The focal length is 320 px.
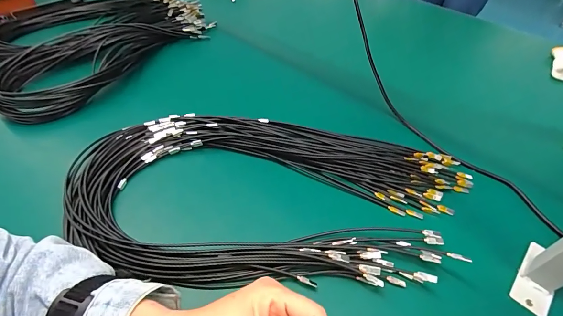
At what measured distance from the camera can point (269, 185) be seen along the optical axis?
1.615 ft

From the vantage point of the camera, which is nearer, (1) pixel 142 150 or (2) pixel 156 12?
(1) pixel 142 150

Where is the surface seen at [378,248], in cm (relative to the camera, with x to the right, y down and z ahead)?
(12.0, 11.2, 39.5)

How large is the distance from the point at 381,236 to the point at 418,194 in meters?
0.107

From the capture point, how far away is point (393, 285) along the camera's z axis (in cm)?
37.8

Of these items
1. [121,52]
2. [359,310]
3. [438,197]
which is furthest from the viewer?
[121,52]

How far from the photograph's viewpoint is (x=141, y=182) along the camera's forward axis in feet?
1.544

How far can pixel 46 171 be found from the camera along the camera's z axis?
84.8 centimetres

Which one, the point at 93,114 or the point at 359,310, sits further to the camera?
the point at 93,114

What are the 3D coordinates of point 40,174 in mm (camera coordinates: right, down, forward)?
(-633, 43, 843)

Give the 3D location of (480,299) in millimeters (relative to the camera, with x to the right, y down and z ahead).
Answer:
(234, 166, 376)

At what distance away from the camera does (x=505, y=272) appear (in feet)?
1.312

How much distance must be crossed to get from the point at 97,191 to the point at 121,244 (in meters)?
0.108

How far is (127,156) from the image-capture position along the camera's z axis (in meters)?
0.485

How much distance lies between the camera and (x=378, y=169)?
0.485 meters

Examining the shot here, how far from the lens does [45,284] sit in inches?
10.44

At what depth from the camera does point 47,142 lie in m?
0.813

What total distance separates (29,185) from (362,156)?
0.860 m

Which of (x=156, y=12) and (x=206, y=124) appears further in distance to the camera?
(x=156, y=12)

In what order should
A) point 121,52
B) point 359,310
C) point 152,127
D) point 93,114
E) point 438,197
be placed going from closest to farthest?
point 359,310 → point 438,197 → point 152,127 → point 121,52 → point 93,114

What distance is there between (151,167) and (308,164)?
240mm

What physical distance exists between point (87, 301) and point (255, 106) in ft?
1.842

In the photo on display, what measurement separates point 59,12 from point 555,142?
113.7 cm
